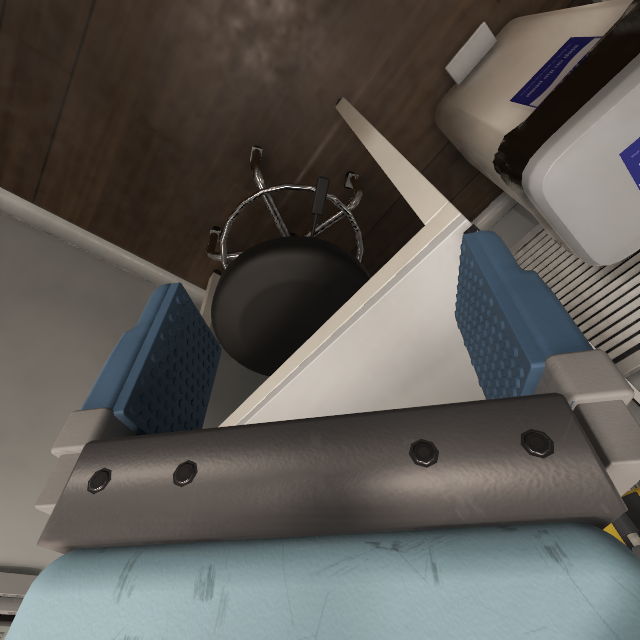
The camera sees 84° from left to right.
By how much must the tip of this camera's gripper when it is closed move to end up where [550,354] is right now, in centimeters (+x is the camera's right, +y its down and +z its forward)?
(4.7, 1.5, -5.7)

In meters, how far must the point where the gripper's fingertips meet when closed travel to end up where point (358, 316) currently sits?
0.257

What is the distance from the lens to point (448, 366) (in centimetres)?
44.4

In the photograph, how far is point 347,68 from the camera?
36.36 inches

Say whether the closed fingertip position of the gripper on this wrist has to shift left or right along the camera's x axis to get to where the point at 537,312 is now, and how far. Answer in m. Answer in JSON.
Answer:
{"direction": "right", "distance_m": 0.049}

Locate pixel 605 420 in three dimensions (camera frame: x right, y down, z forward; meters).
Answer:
(0.052, 0.018, 0.064)

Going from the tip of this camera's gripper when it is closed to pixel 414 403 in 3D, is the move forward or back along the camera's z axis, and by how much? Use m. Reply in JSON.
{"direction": "forward", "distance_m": 0.355}

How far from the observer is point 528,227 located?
42.50 inches

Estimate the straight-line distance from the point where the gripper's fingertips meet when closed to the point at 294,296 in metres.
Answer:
0.561

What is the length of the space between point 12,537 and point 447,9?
4.662ft

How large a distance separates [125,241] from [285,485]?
1.300 m

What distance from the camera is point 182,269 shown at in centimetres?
124.4

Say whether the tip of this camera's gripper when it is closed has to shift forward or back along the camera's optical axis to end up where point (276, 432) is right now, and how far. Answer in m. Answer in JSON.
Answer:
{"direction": "back", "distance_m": 0.063}

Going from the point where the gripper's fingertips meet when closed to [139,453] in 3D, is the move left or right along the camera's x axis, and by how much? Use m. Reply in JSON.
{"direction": "left", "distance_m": 0.037}

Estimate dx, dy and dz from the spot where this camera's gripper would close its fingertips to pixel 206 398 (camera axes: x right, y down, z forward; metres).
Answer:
(-0.043, 0.036, 0.000)

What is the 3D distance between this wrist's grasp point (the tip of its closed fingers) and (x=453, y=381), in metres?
0.385

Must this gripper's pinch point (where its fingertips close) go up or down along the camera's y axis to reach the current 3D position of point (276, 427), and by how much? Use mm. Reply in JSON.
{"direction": "down", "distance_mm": 28}

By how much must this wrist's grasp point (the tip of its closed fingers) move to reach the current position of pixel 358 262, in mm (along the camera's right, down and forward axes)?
(75, -107, 577)

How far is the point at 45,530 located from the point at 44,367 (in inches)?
37.35

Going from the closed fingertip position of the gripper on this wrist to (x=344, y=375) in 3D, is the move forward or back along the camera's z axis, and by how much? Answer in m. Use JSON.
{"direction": "forward", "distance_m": 0.306}
